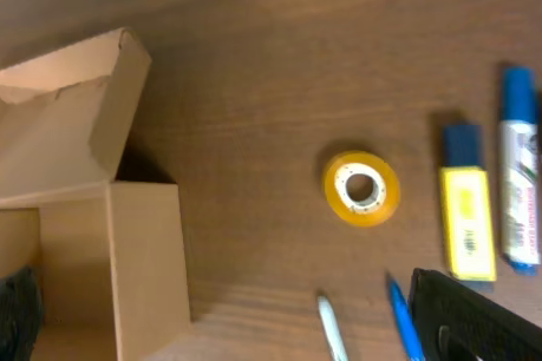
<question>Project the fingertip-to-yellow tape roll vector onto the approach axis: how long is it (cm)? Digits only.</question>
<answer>17</answer>
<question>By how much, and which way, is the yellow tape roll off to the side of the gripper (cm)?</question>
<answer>right by 10</answer>
